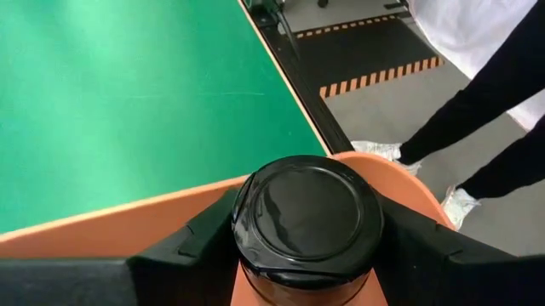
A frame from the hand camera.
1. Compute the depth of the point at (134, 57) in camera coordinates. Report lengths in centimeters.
27.5 centimeters
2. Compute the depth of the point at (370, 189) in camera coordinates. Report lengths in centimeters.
8.5 centimeters
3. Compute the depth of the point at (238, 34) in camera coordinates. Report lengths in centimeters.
30.9 centimeters
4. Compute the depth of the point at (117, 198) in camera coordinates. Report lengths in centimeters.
19.9 centimeters
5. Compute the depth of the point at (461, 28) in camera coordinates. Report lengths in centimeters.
175.9 centimeters
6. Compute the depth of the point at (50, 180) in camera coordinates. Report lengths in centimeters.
20.1 centimeters
